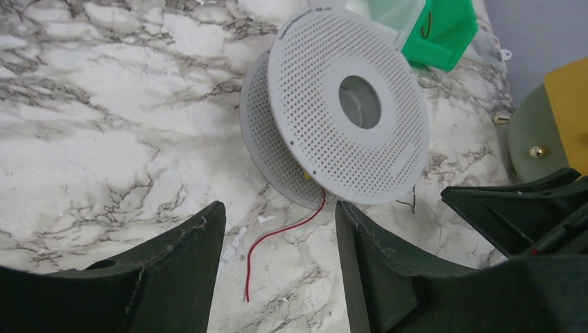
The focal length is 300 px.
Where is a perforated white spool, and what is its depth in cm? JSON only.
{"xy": [278, 166], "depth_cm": 30.0}
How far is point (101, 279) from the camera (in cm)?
5.2
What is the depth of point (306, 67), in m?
0.26
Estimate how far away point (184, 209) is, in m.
0.25
